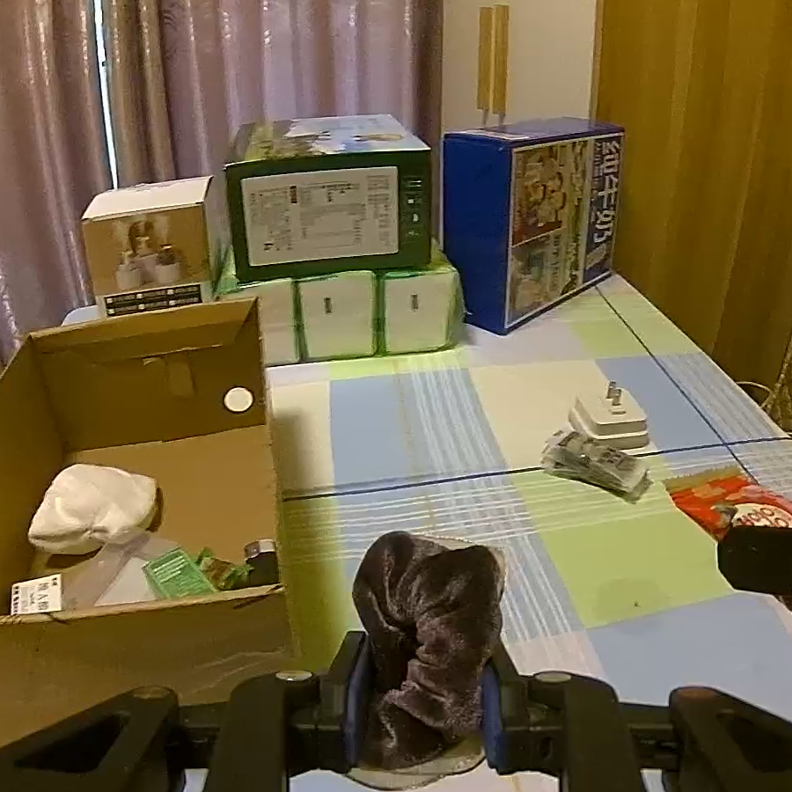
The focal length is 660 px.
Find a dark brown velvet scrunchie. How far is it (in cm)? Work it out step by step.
Location: (426, 598)
Endpoints: (371, 650), (492, 650)
Size in pixels = 492 - 371 = 121 px
Physical size ≈ 2.7 cm
Distance = focal length * physical size / size in pixels = 660 * 2.7 / 121 = 14.7 cm
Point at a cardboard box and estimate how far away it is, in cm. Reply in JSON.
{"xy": [128, 392], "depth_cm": 54.0}
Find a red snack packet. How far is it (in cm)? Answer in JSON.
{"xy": [719, 499], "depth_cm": 19.6}
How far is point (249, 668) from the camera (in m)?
0.299
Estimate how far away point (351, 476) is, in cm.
55.2
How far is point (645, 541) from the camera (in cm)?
49.1
